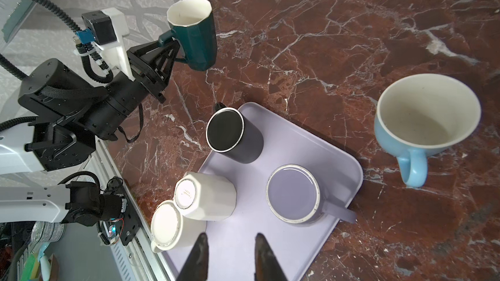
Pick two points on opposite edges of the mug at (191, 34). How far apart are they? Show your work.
Real size ≈ 9.7 cm
Edge pixels: (162, 34), (215, 34)
Size in pixels = 215 - 162 = 53 px
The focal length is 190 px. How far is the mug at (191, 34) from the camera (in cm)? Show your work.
Depth = focal length * real size / size in pixels = 190 * 9.7 / 53 = 34.8 cm
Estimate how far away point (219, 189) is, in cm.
35.4
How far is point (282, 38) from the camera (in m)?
0.47
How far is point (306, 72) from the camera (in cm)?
41.2
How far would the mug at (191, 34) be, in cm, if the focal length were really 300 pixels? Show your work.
Depth = focal length * real size / size in pixels = 300 * 9.7 / 53 = 54.9 cm
